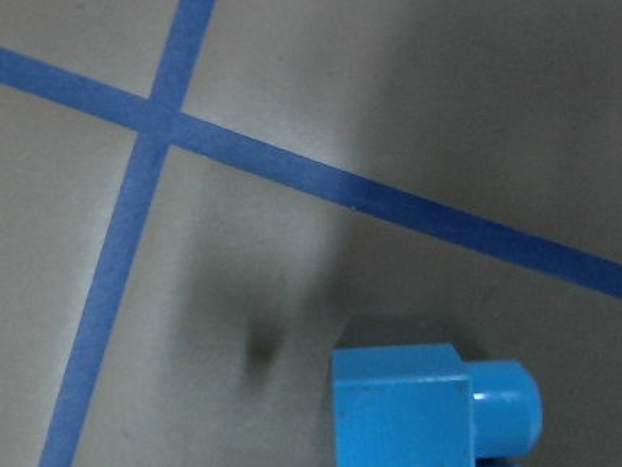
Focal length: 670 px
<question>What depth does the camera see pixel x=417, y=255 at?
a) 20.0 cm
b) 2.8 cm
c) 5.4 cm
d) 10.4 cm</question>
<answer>a</answer>
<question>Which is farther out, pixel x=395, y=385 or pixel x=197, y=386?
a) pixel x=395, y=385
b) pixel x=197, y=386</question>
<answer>b</answer>
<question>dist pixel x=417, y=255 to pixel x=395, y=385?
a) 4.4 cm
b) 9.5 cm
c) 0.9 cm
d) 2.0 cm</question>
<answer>a</answer>
